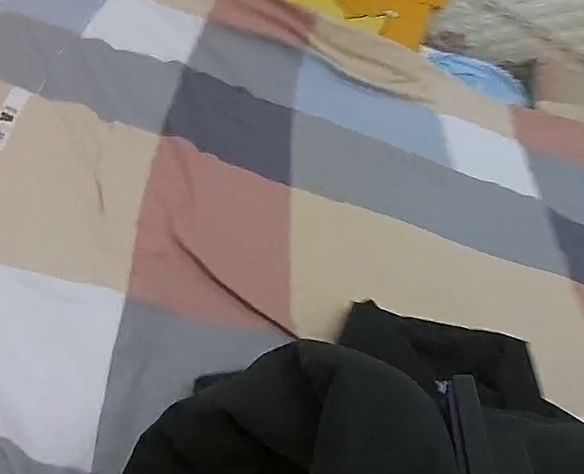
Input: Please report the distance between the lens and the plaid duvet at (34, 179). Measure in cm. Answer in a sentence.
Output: From the viewpoint of this photo, the plaid duvet at (34, 179) is 50.2 cm away.
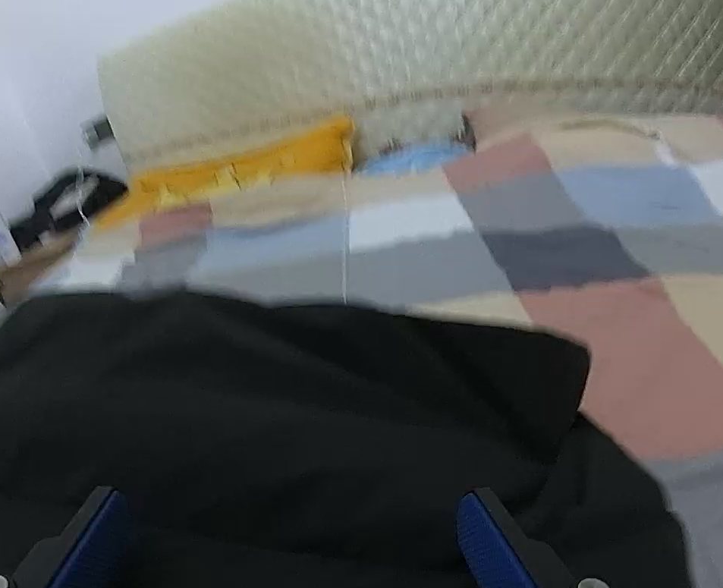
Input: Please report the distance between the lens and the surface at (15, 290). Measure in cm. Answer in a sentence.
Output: From the viewpoint of this photo, the surface at (15, 290) is 114.1 cm away.
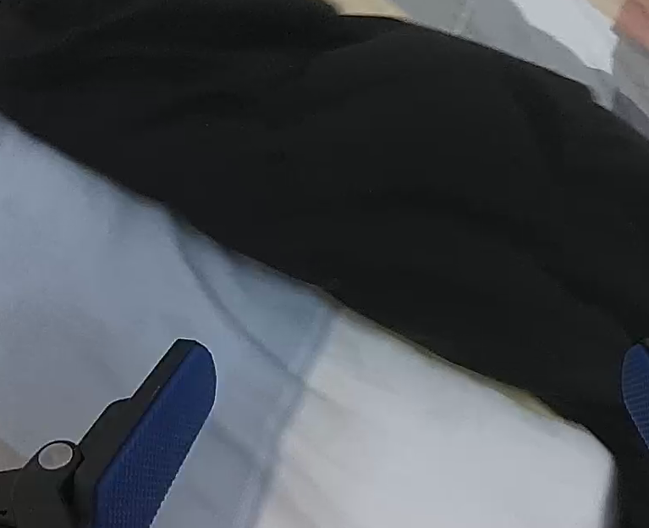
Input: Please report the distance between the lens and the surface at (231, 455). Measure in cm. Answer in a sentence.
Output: From the viewpoint of this photo, the surface at (231, 455) is 20.9 cm away.
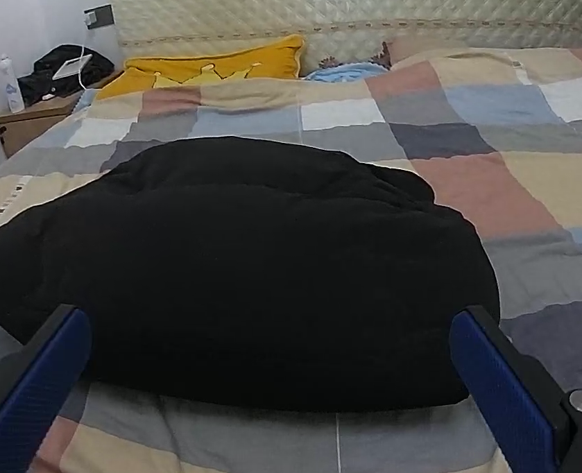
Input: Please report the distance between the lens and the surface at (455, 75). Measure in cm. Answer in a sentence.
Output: From the viewpoint of this photo, the surface at (455, 75) is 95.8 cm away.
